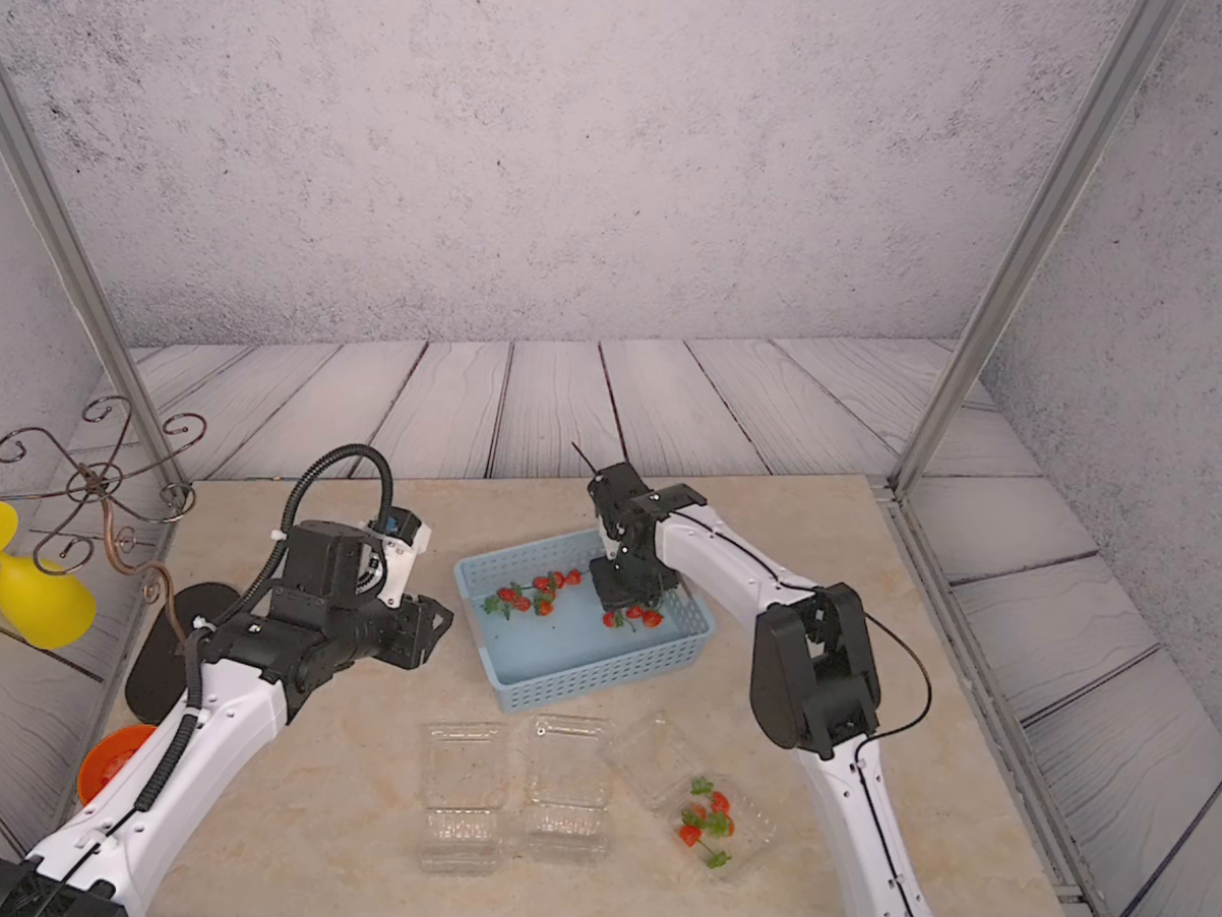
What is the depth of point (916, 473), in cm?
122.6
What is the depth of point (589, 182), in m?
0.914
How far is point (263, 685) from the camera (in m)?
0.544
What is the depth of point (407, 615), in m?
0.718
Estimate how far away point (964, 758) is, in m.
0.939
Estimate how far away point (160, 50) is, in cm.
80.8
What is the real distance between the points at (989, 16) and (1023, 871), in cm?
91.0
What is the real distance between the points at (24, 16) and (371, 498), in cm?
70.4
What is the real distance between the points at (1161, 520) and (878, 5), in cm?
60.0
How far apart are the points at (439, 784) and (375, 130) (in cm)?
76.0
